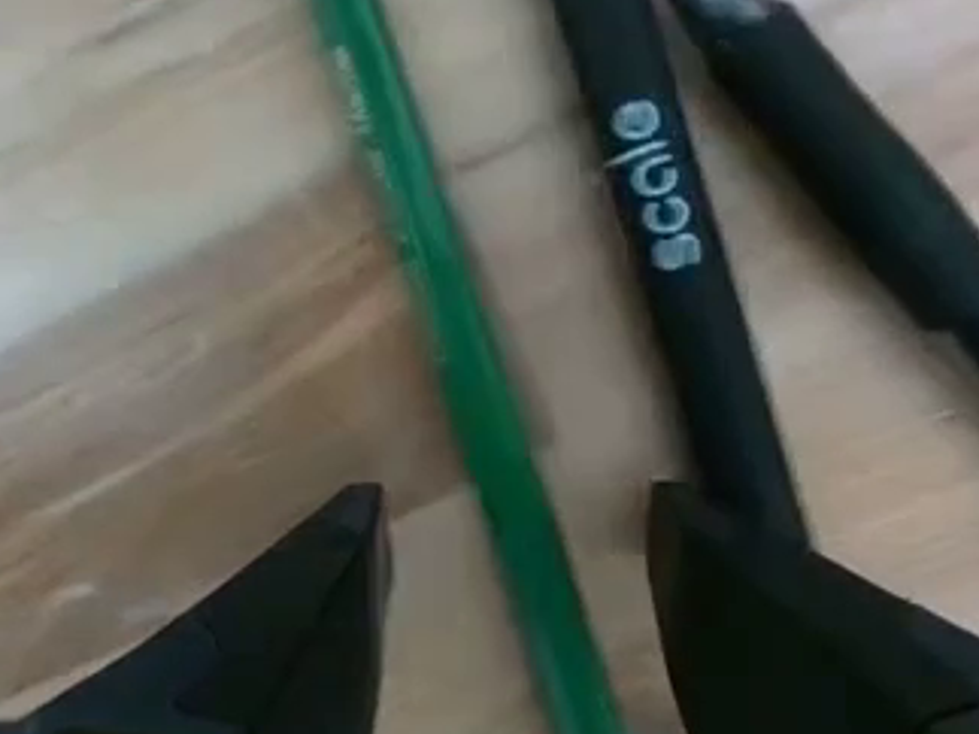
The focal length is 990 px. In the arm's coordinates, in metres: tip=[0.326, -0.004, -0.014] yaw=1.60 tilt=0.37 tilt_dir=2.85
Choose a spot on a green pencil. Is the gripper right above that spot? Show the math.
Green pencil: at (486, 420)
Spot straight below the gripper: (508, 528)
Gap right in the image ≈ -0.003 m
Gap up in the image ≈ 0.013 m
Image right, in the arm's axes = (cos(yaw), sin(yaw)) = (cos(1.60), sin(1.60)) = (-0.029, 1.000)
Image up, in the arm's axes = (-sin(yaw), cos(yaw)) = (-1.000, -0.029)
Move = gap right * image right + gap up * image up = -0.003 * (-0.029, 1.000) + 0.013 * (-1.000, -0.029) = (-0.013, -0.003) m
New position = tip + move = (0.326, -0.004) + (-0.013, -0.003) = (0.313, -0.007) m
Distance to move = sqrt((-0.013)^2 + (-0.003)^2) = 0.013 m
Lined up (within 0.02 m)? 0.013 < 0.02, so yes
